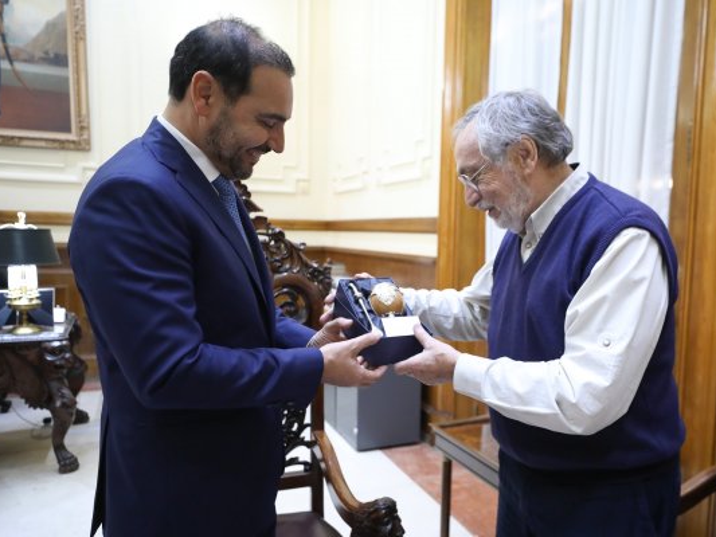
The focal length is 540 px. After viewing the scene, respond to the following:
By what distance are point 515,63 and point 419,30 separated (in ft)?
3.14

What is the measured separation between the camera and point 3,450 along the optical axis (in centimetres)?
332

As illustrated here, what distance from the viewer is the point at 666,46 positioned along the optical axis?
1.89 meters

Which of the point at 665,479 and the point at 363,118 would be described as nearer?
the point at 665,479

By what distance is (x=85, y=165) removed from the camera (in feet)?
15.4

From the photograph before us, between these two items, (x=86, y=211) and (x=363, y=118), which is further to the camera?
(x=363, y=118)

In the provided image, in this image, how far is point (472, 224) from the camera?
301 centimetres

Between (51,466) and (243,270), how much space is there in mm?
2865

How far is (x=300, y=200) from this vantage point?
5438mm

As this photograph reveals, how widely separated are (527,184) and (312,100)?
4.48m

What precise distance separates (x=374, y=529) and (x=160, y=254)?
776mm

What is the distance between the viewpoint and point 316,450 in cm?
159

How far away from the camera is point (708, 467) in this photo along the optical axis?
1.62 meters

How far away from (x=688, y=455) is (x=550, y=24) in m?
1.93

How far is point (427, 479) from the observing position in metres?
2.90

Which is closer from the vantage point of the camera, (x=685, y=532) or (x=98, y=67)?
(x=685, y=532)

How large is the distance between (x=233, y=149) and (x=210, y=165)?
0.18ft

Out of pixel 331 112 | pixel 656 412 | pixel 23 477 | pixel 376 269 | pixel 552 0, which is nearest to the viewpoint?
pixel 656 412

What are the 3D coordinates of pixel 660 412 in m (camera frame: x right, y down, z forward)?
(0.62, 0.30, 1.09)

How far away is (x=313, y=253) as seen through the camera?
5433mm

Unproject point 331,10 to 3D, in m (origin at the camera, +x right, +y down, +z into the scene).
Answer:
(-0.25, -2.45, 5.08)

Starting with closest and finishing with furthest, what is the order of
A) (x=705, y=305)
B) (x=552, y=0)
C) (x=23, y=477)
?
(x=705, y=305), (x=552, y=0), (x=23, y=477)

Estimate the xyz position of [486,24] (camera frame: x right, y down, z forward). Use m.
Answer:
(0.71, -1.33, 2.93)
